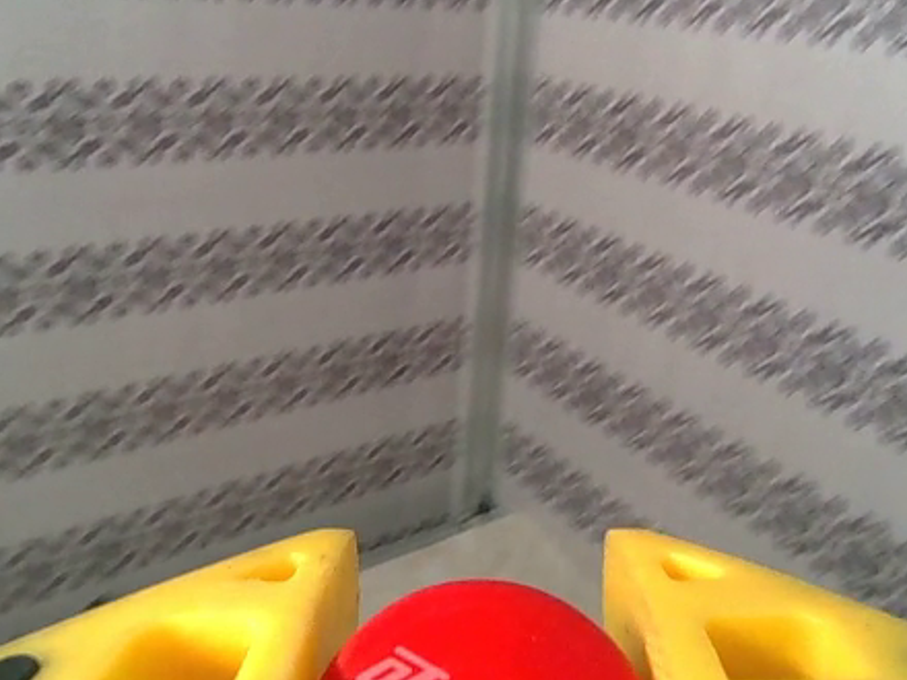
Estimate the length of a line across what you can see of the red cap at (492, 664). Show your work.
Physical size ≈ 2.8 cm
Edge pixels: (332, 664), (629, 664)
Apparent size = 629 − 332 = 297 px
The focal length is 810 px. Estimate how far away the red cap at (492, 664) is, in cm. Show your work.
Distance = focal length × physical size / apparent size = 810 × 2.8 / 297 = 7.6 cm
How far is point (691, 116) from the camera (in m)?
0.686
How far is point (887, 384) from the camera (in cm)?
57.9
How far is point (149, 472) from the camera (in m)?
0.763
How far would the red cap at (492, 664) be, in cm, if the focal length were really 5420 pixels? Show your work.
Distance = focal length × physical size / apparent size = 5420 × 2.8 / 297 = 51.1 cm
